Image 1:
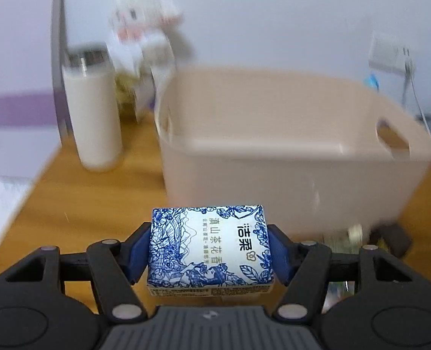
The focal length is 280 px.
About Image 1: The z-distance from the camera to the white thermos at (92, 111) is 31.2 centimetres.
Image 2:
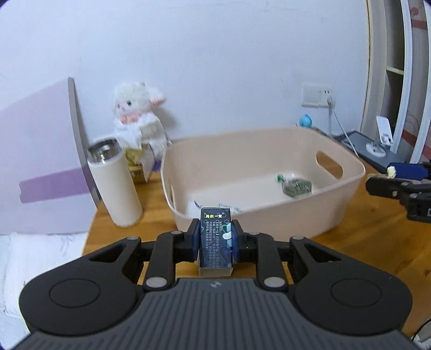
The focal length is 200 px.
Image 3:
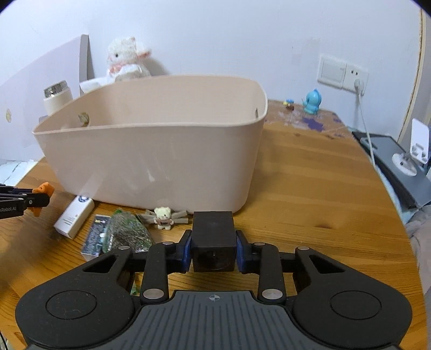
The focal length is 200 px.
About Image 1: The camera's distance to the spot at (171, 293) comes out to 12.8 centimetres.
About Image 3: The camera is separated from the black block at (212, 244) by 11.9 centimetres.
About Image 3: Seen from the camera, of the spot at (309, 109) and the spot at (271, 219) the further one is the spot at (309, 109).
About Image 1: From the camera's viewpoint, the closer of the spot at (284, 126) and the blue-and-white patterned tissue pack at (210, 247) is the blue-and-white patterned tissue pack at (210, 247).
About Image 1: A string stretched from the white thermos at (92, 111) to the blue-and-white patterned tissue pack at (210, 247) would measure 25.6 centimetres.
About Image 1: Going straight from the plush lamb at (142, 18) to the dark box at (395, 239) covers 54.8 centimetres.
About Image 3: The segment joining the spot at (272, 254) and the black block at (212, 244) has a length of 4.3 centimetres.
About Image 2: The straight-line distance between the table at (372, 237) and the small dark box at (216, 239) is 32.7 centimetres.
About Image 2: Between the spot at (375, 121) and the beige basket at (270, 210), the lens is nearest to the beige basket at (270, 210).
